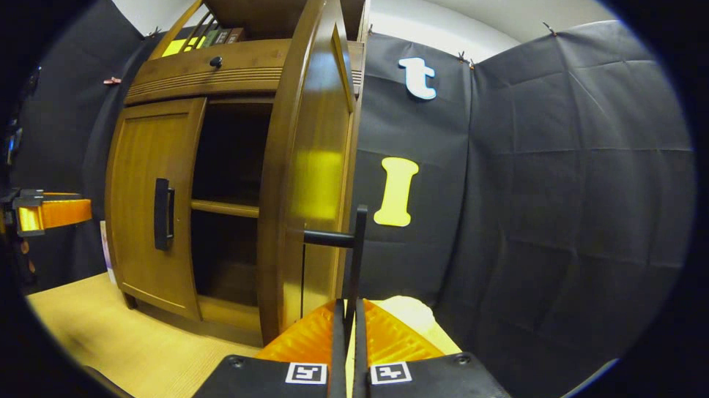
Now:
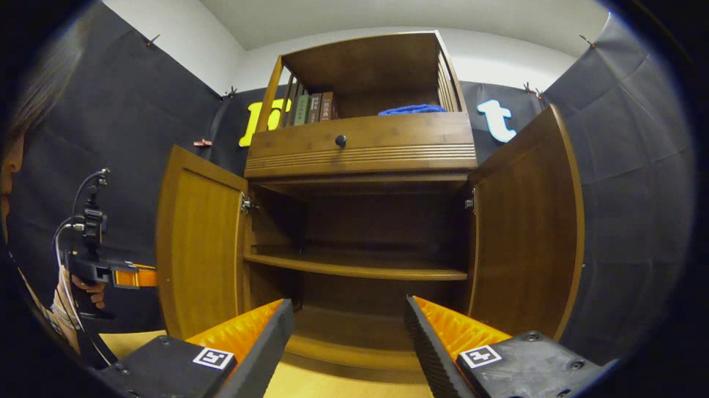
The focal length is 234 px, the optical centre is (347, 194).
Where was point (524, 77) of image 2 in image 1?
[461, 46]
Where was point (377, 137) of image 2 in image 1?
[255, 59]
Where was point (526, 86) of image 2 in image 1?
[460, 55]
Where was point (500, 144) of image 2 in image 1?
[416, 100]
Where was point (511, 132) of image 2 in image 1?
[430, 90]
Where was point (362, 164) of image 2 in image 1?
[231, 84]
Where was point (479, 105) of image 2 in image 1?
[401, 60]
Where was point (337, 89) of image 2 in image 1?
[249, 26]
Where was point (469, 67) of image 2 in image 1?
[407, 27]
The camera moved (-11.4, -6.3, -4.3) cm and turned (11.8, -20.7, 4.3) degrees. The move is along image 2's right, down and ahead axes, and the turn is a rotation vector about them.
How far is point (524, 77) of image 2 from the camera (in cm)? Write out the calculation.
Same point in image 1: (461, 46)
Lens distortion: too large to triangulate
Estimated depth ≈ 104.7 cm
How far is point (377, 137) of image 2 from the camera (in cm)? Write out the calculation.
Same point in image 1: (255, 59)
Lens distortion: too large to triangulate
Estimated depth ≈ 49.0 cm
